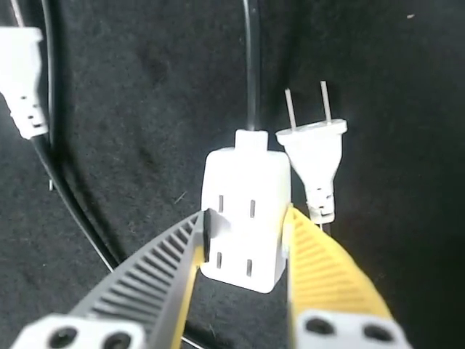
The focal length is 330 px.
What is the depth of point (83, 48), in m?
0.125
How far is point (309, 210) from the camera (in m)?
0.132
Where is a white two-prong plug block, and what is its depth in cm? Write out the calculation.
Location: (245, 188)
Edges: (239, 285), (250, 131)
Apparent size = √((250 - 239)² + (285 - 131)²) = 154 px
Real size ≈ 5.5 cm
Distance = focal length × real size / apparent size = 330 × 5.5 / 154 = 11.8 cm
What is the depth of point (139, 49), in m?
0.124
